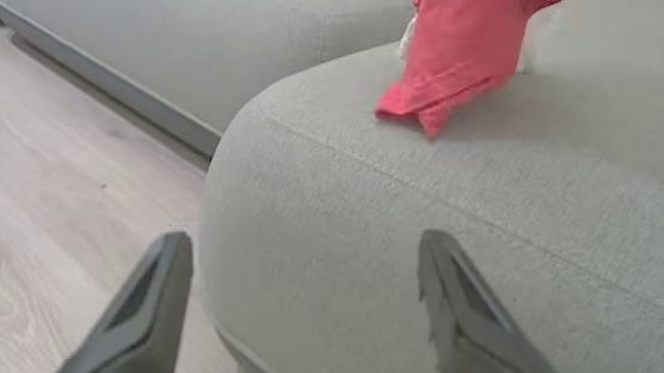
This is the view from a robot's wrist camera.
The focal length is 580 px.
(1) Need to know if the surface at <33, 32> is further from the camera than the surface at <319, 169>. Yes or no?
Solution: yes
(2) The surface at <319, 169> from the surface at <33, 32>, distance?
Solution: 116.3cm
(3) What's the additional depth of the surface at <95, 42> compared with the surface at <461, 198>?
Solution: 72.9cm
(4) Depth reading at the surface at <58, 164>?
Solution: 100.7cm
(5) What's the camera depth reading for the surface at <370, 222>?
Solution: 40.6cm
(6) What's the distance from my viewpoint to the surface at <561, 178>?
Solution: 39.1cm
